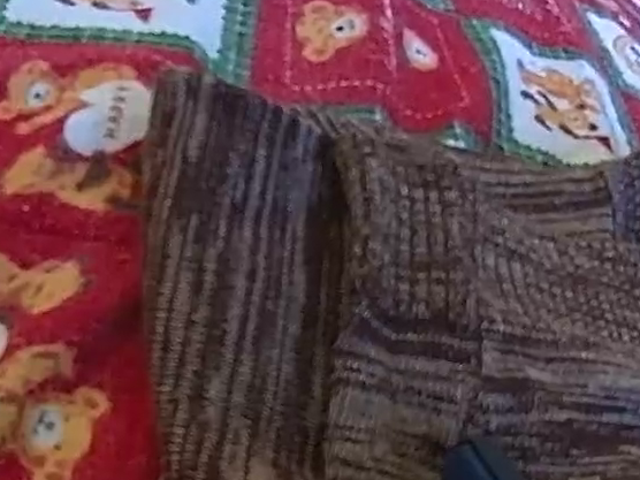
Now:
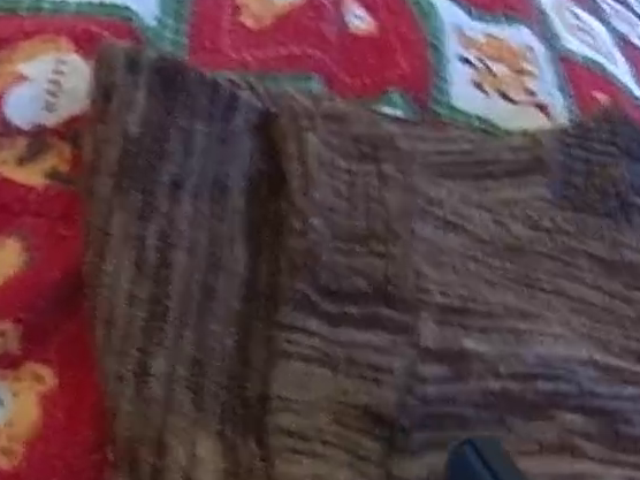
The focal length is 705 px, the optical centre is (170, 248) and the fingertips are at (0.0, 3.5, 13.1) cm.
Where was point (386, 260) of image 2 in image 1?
[447, 288]
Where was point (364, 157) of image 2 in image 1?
[427, 184]
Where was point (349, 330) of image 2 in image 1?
[409, 358]
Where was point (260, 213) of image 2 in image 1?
[321, 239]
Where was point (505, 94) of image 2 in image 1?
[568, 129]
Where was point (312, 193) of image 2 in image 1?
[374, 219]
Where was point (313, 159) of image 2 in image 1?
[375, 185]
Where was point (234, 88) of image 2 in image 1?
[295, 115]
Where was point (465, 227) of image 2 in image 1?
[529, 256]
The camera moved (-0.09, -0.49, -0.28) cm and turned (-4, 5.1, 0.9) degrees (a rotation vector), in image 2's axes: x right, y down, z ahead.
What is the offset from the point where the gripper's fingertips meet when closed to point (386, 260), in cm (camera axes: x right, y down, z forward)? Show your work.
In image 1: (447, 288)
Lens distortion: noticeable, but triangulation still works here
With the camera's turn undone = (447, 288) rotated by (4, -5.1, -0.9) degrees = (377, 235)
Shift in y = 235 - 260 = -25 px
Pixels from centre = 235 - 248 = -13 px
Depth = (focal length × move down - pixels from centre × move ahead) / shift = (705 × (-0.49) - (-13) × (-0.28)) / (-25) = (-345.45 - 3.64) / (-25) = -349.09 / (-25) = 14.0 cm
Right of the camera = (x - centre x) × depth / focal length = (386 - 170) × 14.0 / 705 = 4.3 cm
Down from the camera = (y - centre y) × depth / focal length = (260 - 248) × 14.0 / 705 = 0.2 cm
Offset = (right, down, depth) - fingertips = (4.3, 0.2, 14.0) - (0.0, 3.5, 13.1) = (4.3, -3.3, 0.9) cm
Is that point where the fingertips would close? no
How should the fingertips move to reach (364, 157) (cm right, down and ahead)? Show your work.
In image 1: (427, 184)
Lens distortion: noticeable, but triangulation still works here
With the camera's turn undone = (427, 184) rotated by (4, -5.1, -0.9) degrees = (358, 133)
Shift in y = 133 - 157 = -24 px
Pixels from centre = 133 - 248 = -115 px
Depth = (focal length × move down - pixels from centre × move ahead) / shift = (705 × (-0.49) - (-115) × (-0.28)) / (-24) = (-345.45 - 32.2) / (-24) = -377.65 / (-24) = 15.7 cm
Right of the camera ≈ 4.5 cm
Down from the camera ≈ -2.1 cm
Offset = (right, down, depth) - fingertips = (4.5, -2.1, 15.7) - (0.0, 3.5, 13.1) = (4.5, -5.6, 2.6) cm
Is that point where the fingertips would close? no
